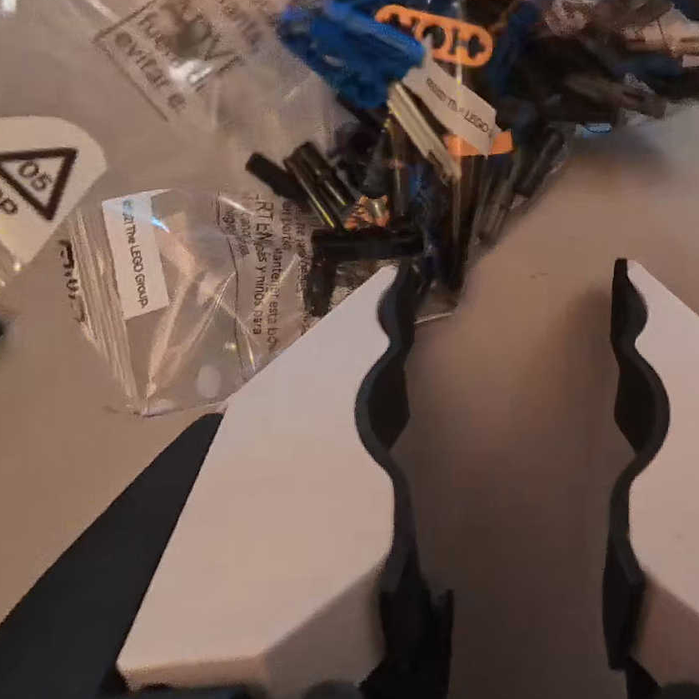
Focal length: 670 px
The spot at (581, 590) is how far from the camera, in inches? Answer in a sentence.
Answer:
Looking through the camera, the spot at (581, 590) is about 5.6 in away.
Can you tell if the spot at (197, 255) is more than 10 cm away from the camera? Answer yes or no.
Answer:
Yes.
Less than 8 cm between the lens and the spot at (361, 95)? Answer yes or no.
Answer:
No.
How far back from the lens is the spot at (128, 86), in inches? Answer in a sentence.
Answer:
The estimated depth of the spot at (128, 86) from the camera is 6.6 in.
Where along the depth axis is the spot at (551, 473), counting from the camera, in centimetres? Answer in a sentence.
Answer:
Measured from the camera, the spot at (551, 473) is 14.7 cm away.
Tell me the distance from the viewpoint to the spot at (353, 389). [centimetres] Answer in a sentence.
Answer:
Relative to the camera, the spot at (353, 389) sits at a depth of 9.9 cm.
